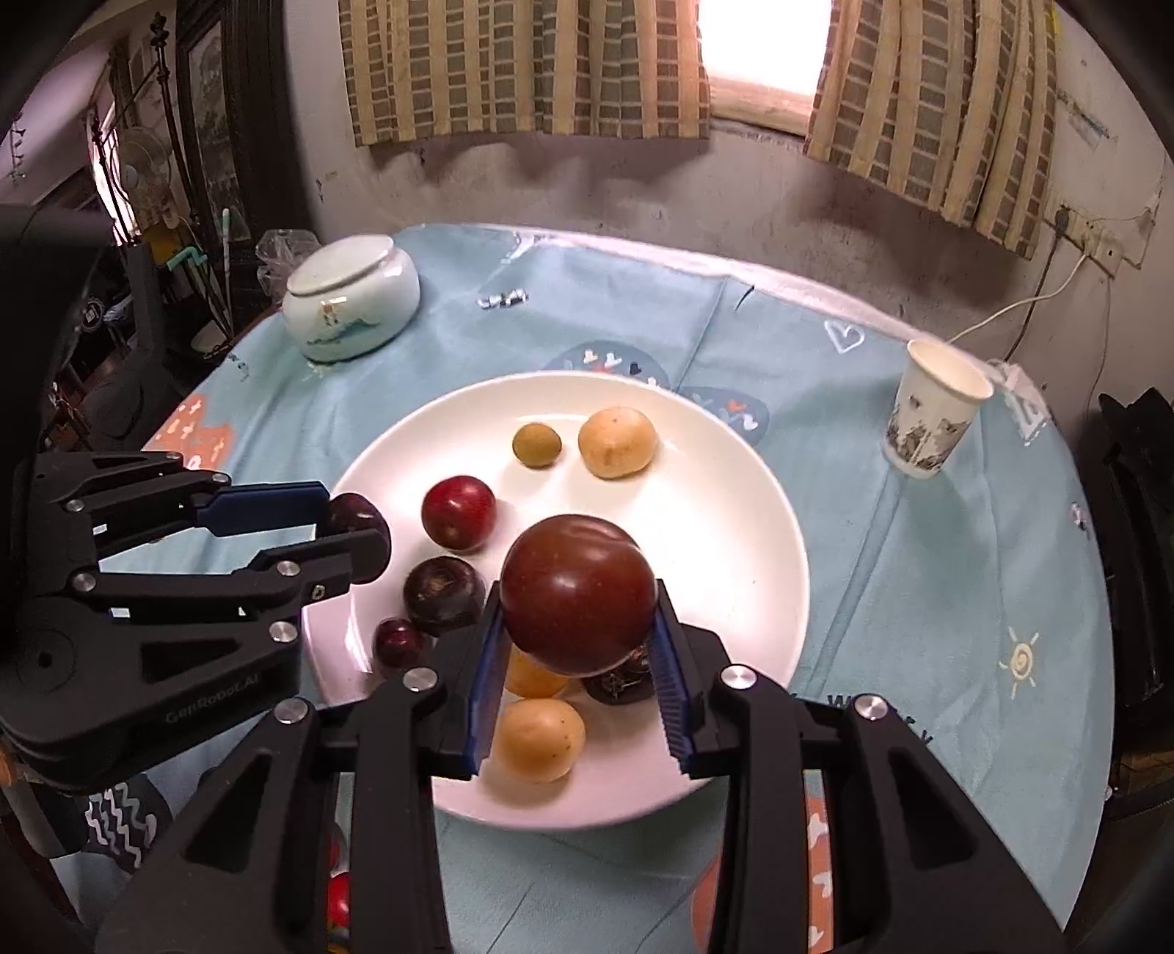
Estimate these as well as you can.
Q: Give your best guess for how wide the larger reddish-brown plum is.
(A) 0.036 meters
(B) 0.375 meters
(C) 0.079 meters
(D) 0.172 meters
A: A
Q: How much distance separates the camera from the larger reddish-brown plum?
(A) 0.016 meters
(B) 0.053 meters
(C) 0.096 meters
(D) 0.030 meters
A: C
